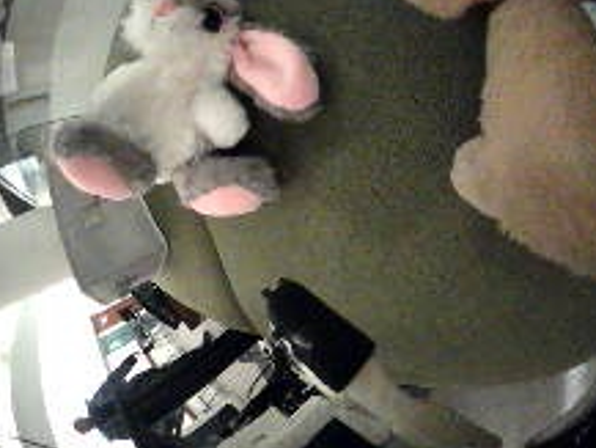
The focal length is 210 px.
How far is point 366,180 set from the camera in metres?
0.110

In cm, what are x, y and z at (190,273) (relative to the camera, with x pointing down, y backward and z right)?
(8.8, -32.3, -18.1)

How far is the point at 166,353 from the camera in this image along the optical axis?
4468 mm

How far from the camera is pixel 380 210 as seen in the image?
4.43 inches

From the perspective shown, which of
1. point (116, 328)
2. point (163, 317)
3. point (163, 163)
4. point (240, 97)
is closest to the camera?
point (163, 163)

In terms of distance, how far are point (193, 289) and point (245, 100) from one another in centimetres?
35.0

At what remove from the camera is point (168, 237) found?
1.043 ft

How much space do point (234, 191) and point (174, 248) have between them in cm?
28.3

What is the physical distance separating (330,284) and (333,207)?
0.204 ft

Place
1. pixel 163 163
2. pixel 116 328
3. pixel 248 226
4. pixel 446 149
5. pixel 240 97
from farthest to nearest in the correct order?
pixel 116 328 > pixel 248 226 > pixel 240 97 > pixel 163 163 > pixel 446 149

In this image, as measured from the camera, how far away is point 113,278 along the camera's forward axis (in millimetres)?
247

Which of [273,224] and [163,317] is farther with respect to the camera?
[163,317]

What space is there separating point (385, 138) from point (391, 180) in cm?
2.2

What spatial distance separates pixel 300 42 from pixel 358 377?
0.294 meters

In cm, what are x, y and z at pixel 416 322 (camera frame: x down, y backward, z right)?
(6.9, -12.5, 8.2)

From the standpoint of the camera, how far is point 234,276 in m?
0.243

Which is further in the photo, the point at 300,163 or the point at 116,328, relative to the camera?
the point at 116,328

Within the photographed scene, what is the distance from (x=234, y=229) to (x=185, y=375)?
1.105 ft

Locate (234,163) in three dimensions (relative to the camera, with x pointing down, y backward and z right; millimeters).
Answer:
(-34, -111, -36)

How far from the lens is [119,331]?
4.163 meters

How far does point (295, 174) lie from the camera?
13.5cm

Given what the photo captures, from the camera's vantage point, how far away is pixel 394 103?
8.6cm
